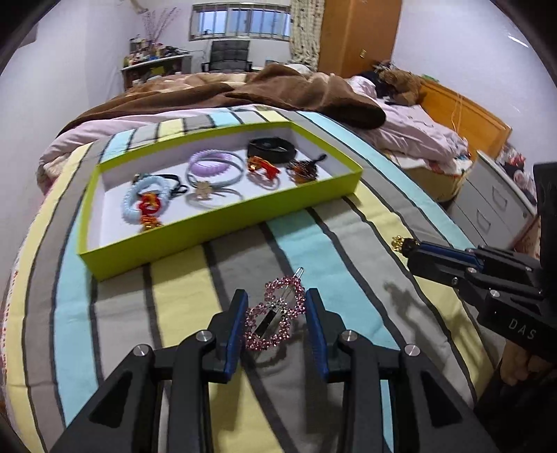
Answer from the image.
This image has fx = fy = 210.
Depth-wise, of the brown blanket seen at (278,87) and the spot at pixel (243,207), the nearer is the spot at pixel (243,207).
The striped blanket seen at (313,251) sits 17.1 centimetres from the camera.
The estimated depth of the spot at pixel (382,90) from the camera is 114.9 centimetres.
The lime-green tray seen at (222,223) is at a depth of 15.8 centimetres.
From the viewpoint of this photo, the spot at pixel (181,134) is 29.9 centimetres away.
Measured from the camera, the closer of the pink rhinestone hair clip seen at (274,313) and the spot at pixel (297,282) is the pink rhinestone hair clip seen at (274,313).
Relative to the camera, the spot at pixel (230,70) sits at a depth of 172.3 centimetres.
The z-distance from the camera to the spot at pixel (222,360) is 6.9 centimetres.
